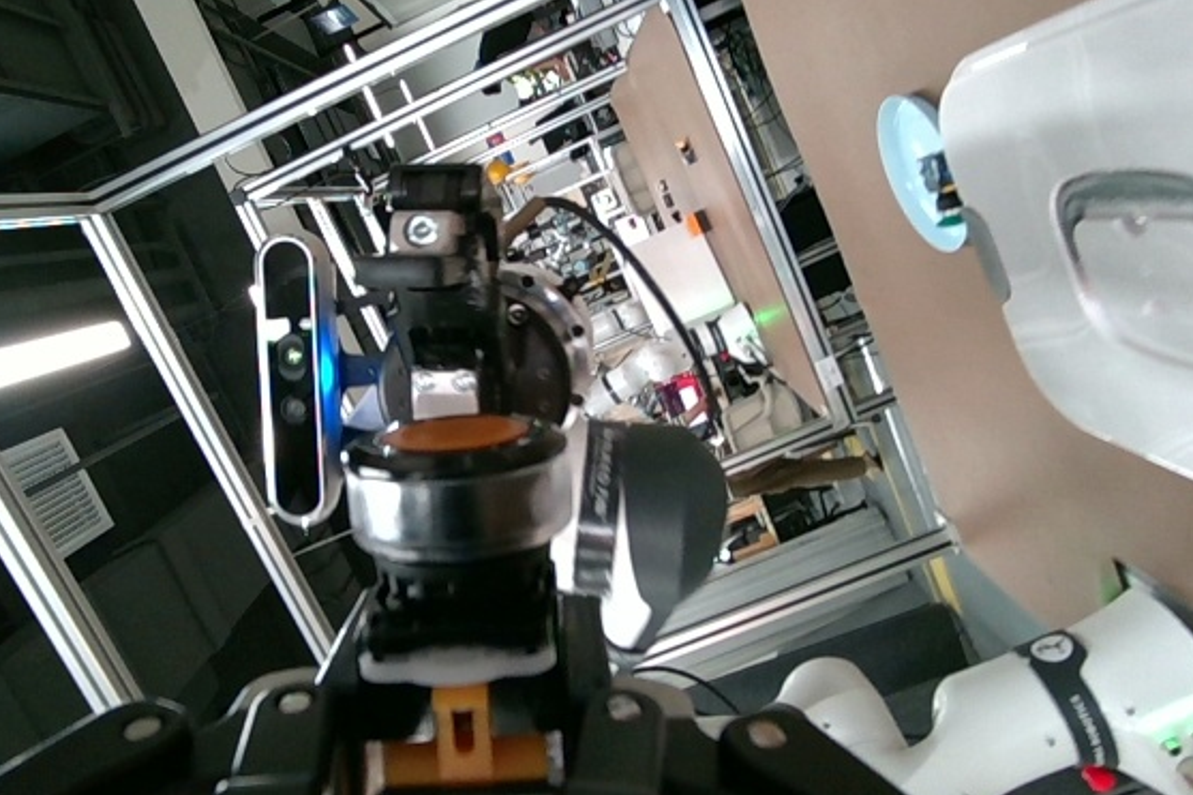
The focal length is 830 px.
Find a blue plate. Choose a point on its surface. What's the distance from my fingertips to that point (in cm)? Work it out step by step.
Where the fingertips would meet: at (486, 641), depth ≈ 16.4 cm
Blue plate: at (909, 123), depth ≈ 89.9 cm
Ahead = object depth − fingertip depth = 89.9 − 16.4 = 73.5 cm
Right of the fingertips ≈ 41.2 cm
Down from the fingertips ≈ -29.6 cm
Straight-line distance = √(ahead² + right² + down²) = √(73.5² + 41.2² + (-29.6)²) = 89.3 cm
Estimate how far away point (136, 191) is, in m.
1.471
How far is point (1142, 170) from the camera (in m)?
0.351
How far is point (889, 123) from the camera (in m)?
0.950
